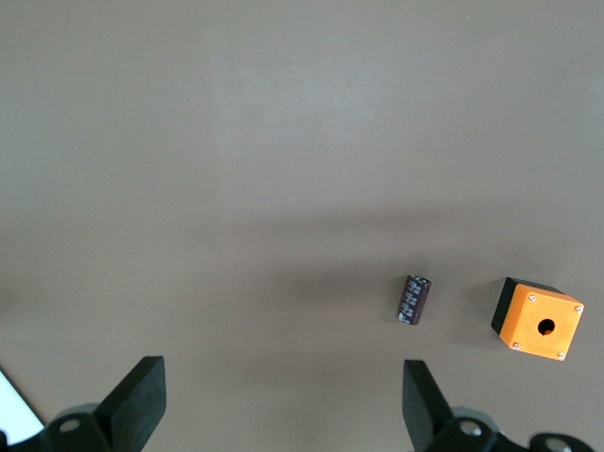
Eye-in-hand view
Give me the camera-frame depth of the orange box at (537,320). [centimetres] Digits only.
48.6

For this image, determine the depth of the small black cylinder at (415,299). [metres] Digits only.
0.530

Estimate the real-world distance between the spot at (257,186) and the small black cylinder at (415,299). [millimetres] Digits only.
256

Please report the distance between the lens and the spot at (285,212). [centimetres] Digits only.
54.7

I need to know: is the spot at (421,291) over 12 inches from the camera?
Yes

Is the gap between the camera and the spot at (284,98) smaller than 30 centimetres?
No

